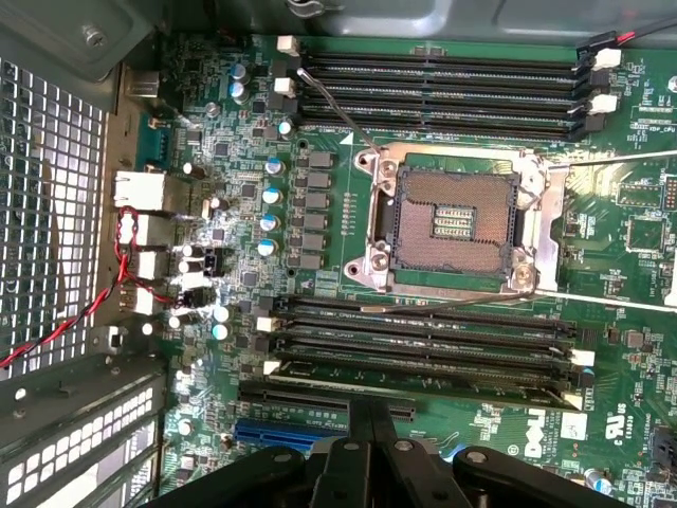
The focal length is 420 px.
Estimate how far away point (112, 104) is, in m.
0.193
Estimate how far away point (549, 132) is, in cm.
20.1
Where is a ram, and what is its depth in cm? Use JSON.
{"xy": [423, 379], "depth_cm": 19.9}
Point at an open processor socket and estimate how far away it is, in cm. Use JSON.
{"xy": [455, 217], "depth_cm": 21.0}
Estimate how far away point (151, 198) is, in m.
0.195
